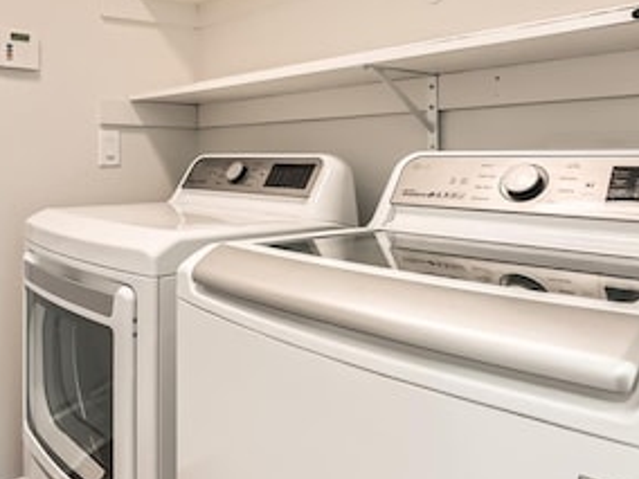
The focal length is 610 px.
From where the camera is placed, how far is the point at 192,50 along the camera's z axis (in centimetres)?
226

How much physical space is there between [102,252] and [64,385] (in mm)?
487

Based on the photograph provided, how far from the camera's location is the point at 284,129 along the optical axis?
1995 millimetres

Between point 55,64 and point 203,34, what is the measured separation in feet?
2.11

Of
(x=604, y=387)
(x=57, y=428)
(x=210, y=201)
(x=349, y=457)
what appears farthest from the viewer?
(x=210, y=201)

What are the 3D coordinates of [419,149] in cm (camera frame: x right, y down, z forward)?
(24, -24, 166)

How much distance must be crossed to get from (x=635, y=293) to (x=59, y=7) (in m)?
1.78

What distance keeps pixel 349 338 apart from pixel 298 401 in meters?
0.12

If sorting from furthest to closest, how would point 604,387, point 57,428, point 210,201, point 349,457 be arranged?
point 210,201 → point 57,428 → point 349,457 → point 604,387

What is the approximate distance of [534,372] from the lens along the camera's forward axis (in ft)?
2.16

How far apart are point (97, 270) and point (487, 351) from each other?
0.81 meters

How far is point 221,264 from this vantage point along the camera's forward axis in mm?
979

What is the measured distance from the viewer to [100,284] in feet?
3.94

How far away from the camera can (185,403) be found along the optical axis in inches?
40.7

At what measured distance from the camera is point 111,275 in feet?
3.84

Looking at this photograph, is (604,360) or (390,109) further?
(390,109)

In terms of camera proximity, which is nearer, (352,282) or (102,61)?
(352,282)

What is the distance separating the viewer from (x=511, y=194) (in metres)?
1.26

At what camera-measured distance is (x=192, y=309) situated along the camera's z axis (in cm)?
101

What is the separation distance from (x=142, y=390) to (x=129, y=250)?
0.85ft

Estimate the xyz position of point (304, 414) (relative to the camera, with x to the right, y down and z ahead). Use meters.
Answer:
(-0.03, 0.23, 0.84)

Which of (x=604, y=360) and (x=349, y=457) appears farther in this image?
(x=349, y=457)

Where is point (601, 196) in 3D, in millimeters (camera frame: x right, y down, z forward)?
(462, -81, 1164)
